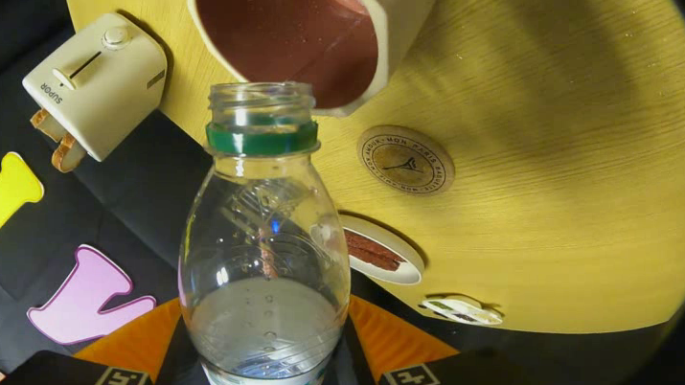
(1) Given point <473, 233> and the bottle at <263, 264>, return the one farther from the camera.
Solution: Point <473, 233>
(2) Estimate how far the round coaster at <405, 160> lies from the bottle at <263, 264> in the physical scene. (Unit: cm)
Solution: 21.9 centimetres
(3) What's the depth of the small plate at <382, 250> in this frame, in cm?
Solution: 41.2 centimetres
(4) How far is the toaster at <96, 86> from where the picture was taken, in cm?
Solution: 24.8 centimetres
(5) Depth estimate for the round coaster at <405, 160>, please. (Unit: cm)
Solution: 28.5 centimetres
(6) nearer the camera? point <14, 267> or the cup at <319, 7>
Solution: The cup at <319, 7>
